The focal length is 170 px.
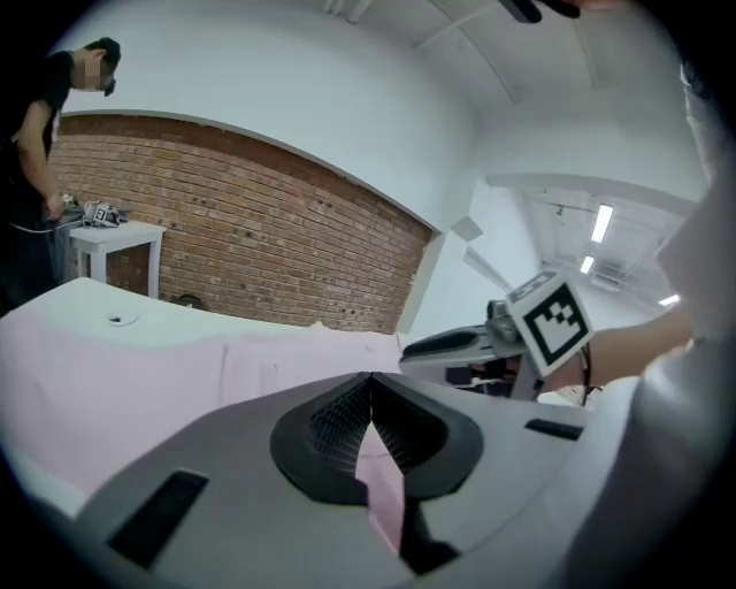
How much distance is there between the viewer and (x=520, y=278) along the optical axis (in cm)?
341.7

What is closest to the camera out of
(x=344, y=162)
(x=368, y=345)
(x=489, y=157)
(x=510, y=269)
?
(x=368, y=345)

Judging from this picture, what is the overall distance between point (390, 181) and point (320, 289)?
97.8 cm

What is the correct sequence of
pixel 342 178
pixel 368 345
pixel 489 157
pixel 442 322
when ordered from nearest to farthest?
pixel 368 345 → pixel 342 178 → pixel 489 157 → pixel 442 322

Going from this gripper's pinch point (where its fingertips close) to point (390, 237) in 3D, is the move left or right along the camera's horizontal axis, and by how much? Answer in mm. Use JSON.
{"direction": "right", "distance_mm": 191}

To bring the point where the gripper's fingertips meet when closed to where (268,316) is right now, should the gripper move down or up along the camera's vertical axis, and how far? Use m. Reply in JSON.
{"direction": "down", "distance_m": 0.143}

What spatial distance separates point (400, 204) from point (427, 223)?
0.373 metres

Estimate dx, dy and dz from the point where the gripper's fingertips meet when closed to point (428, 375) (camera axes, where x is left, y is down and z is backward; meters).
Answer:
(-0.055, 0.036, -0.055)

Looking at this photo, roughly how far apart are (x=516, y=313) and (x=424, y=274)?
163.9 centimetres

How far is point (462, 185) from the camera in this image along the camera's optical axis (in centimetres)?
142.1

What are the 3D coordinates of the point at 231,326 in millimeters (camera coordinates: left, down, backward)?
(222, 58, -239)

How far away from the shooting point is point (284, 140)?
76.1 centimetres

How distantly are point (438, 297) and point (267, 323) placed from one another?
5.661 ft

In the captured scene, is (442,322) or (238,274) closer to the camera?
(238,274)

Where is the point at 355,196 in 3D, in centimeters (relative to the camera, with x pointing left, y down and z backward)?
(8.7, -70.9, -120.6)

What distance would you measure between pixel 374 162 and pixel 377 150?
10.4cm

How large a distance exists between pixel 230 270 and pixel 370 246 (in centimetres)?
105.0

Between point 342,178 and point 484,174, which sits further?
point 484,174

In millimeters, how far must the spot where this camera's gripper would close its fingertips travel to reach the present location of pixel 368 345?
245

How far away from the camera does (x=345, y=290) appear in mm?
1427

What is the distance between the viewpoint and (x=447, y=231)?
1532 millimetres

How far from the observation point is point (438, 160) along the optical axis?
1.286 m

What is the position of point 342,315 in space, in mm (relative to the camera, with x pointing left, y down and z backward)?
(221, 221, -1491)

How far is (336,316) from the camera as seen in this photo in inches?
57.75

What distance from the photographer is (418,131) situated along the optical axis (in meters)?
1.099

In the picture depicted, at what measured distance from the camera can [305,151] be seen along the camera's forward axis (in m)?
0.839

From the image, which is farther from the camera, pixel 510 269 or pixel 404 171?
pixel 510 269
